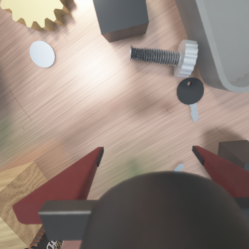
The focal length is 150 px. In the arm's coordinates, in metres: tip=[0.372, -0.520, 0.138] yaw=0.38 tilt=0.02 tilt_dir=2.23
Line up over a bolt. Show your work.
Bolt: at (170, 57)
Spot straight below the gripper: (144, 124)
Gap right in the picture: about 0.020 m
Gap up in the picture: about 0.065 m
Picture right, in the arm's axes = (cos(yaw), sin(yaw)) = (cos(0.38), sin(0.38)) = (0.929, 0.371)
Picture up, in the arm's axes = (-sin(yaw), cos(yaw)) = (-0.371, 0.929)
Move = gap right * picture right + gap up * picture up = 0.020 * (0.929, 0.371) + 0.065 * (-0.371, 0.929) = (-0.006, 0.068) m
Goal = tip + move = (0.372, -0.520) + (-0.006, 0.068) = (0.366, -0.452) m
Distance to move = sqrt((-0.006)^2 + 0.068^2) = 0.068 m
Lined up before the move (within 0.02 m)? 0.068 >= 0.02, so no
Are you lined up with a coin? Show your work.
Coin: at (42, 54)
Spot straight below the gripper: (144, 124)
Gap right in the picture: about -0.093 m
Gap up in the picture: about 0.070 m
Picture right, in the arm's axes = (cos(yaw), sin(yaw)) = (cos(0.38), sin(0.38)) = (0.929, 0.371)
Picture up, in the arm's axes = (-sin(yaw), cos(yaw)) = (-0.371, 0.929)
Move = gap right * picture right + gap up * picture up = -0.093 * (0.929, 0.371) + 0.070 * (-0.371, 0.929) = (-0.112, 0.031) m
Goal = tip + move = (0.372, -0.520) + (-0.112, 0.031) = (0.260, -0.489) m
Distance to move = sqrt((-0.112)^2 + 0.031^2) = 0.116 m
Lined up (within 0.02 m)? 0.116 >= 0.02, so no
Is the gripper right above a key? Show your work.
Key: at (191, 94)
Spot straight below the gripper: (144, 124)
Gap right in the picture: about 0.045 m
Gap up in the picture: about 0.033 m
Picture right, in the arm's axes = (cos(yaw), sin(yaw)) = (cos(0.38), sin(0.38)) = (0.929, 0.371)
Picture up, in the arm's axes = (-sin(yaw), cos(yaw)) = (-0.371, 0.929)
Move = gap right * picture right + gap up * picture up = 0.045 * (0.929, 0.371) + 0.033 * (-0.371, 0.929) = (0.030, 0.047) m
Goal = tip + move = (0.372, -0.520) + (0.030, 0.047) = (0.402, -0.473) m
Distance to move = sqrt(0.030^2 + 0.047^2) = 0.056 m
Lined up (within 0.02 m)? 0.056 >= 0.02, so no
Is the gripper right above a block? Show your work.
Block: at (121, 18)
Spot straight below the gripper: (144, 124)
Gap right in the picture: about -0.018 m
Gap up in the picture: about 0.088 m
Picture right, in the arm's axes = (cos(yaw), sin(yaw)) = (cos(0.38), sin(0.38)) = (0.929, 0.371)
Picture up, in the arm's axes = (-sin(yaw), cos(yaw)) = (-0.371, 0.929)
Move = gap right * picture right + gap up * picture up = -0.018 * (0.929, 0.371) + 0.088 * (-0.371, 0.929) = (-0.049, 0.075) m
Goal = tip + move = (0.372, -0.520) + (-0.049, 0.075) = (0.323, -0.445) m
Distance to move = sqrt((-0.049)^2 + 0.075^2) = 0.090 m
Lined up (within 0.02 m)? 0.090 >= 0.02, so no
